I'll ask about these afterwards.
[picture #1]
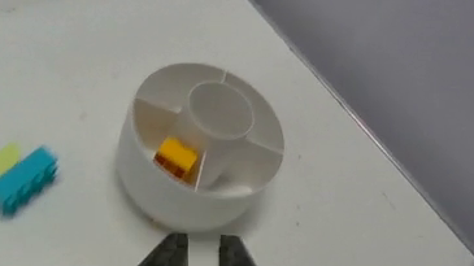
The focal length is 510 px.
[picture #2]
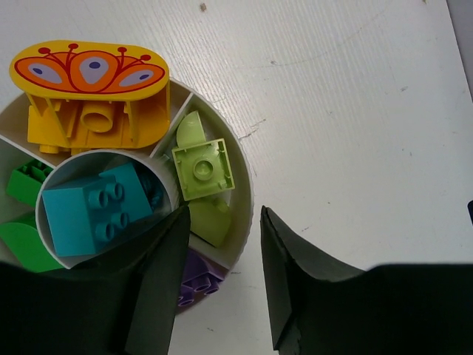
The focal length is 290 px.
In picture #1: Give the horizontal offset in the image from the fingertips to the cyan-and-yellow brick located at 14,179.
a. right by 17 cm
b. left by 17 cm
b
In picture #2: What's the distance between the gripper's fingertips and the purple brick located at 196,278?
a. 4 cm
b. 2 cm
a
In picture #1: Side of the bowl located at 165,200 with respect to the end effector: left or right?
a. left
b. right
a
